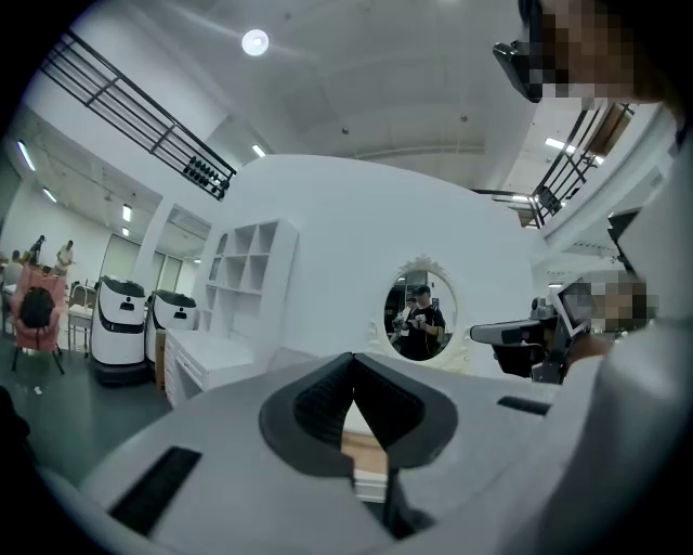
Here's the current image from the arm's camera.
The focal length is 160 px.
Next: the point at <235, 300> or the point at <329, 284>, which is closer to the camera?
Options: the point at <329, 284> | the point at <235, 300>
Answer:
the point at <329, 284>
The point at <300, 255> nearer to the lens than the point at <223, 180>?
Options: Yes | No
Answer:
Yes
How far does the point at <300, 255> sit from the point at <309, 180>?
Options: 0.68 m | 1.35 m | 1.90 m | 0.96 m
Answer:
0.96 m
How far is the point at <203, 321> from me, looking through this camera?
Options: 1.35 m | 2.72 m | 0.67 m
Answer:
1.35 m
